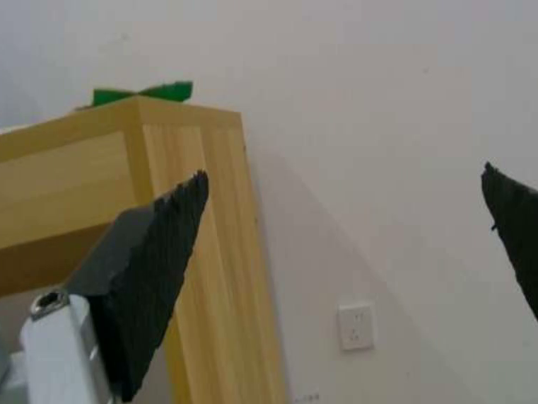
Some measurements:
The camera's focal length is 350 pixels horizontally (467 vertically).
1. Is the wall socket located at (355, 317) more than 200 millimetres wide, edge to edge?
no
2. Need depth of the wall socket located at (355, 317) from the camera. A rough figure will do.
86 centimetres
